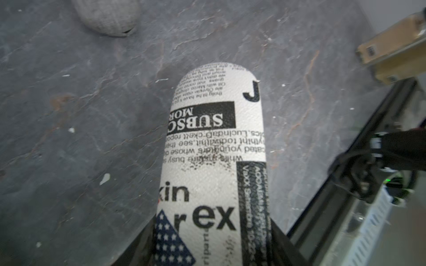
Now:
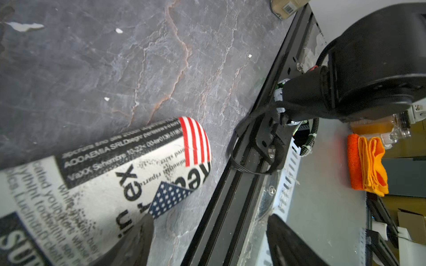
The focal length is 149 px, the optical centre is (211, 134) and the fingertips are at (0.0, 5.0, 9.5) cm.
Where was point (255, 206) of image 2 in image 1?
[343, 221]
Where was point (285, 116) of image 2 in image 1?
[380, 161]
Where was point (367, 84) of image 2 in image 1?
out of view
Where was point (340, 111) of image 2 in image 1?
out of view
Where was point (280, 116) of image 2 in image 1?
[375, 160]
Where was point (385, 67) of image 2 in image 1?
out of view
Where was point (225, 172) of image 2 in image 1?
[324, 184]
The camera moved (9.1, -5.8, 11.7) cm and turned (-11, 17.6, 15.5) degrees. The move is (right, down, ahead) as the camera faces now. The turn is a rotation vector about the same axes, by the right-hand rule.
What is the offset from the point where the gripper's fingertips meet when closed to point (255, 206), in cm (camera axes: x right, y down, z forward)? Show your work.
Match in image 1: (343, 221)
Lens distortion: small
Without the rotation = (343, 221) rotated by (11, -17.6, -15.5) degrees = (282, 151)
Parallax in y = 151 - 206 = -55 px
Pixels from centre = 151 - 134 = 17 px
Depth = (focal length × move down - pixels from centre × move ahead) / parallax = (149 × (-5.8) - 17 × 11.7) / (-55) = (-864.2 - 198.9) / (-55) = -1063.1 / (-55) = 19.3 cm
Right of the camera ≈ 5.7 cm
Down from the camera ≈ 8.8 cm
Offset = (right, down, depth) - fingertips = (5.7, 8.8, 19.3) - (0.0, 5.0, 9.5) = (5.7, 3.8, 9.8) cm
Would closing now pinch that exact spot? no
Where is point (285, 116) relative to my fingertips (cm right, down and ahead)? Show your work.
Match in image 1: (380, 161)
Lens distortion: small, but non-square pixels can throw off triangulation
Depth ≈ 22.5 cm
Right of the camera ≈ 11.2 cm
Down from the camera ≈ -2.5 cm
Offset = (right, down, depth) - fingertips = (11.2, -2.5, 22.5) - (0.0, 5.0, 9.5) = (11.2, -7.5, 13.0) cm
Would closing now pinch that exact spot? no
